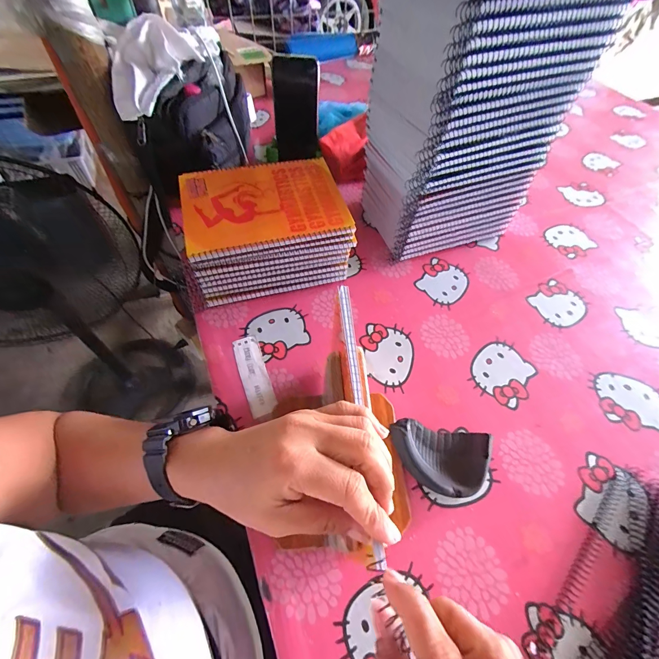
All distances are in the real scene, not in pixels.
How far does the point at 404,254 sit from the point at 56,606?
489 mm

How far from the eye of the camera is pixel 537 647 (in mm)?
274

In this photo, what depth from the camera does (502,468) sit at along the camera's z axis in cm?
35.1

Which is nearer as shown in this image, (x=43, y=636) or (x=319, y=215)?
(x=43, y=636)

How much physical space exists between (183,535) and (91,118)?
58.2 centimetres

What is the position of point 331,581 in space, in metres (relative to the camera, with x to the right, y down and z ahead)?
(0.002, 0.227, 0.294)

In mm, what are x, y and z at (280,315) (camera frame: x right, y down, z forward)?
(-67, -20, 448)

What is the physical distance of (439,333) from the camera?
442mm

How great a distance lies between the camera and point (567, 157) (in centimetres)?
69.1

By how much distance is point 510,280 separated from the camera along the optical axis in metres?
0.495

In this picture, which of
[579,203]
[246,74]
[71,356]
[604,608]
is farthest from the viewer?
[71,356]

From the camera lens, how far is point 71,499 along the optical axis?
265 mm

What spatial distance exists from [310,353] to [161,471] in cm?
22.9

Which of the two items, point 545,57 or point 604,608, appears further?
point 545,57

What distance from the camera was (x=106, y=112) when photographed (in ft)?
1.496

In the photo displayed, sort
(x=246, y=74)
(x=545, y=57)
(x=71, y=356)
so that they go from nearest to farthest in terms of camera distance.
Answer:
(x=545, y=57)
(x=246, y=74)
(x=71, y=356)

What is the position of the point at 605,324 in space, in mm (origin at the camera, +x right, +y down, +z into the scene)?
(388, -7, 457)

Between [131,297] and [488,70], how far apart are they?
5.143 ft

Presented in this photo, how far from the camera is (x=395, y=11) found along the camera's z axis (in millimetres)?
353

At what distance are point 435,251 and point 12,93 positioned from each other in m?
1.458

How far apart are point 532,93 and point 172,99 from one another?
0.450 metres

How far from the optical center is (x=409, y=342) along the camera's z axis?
43.4 cm

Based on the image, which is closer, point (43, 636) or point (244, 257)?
point (43, 636)
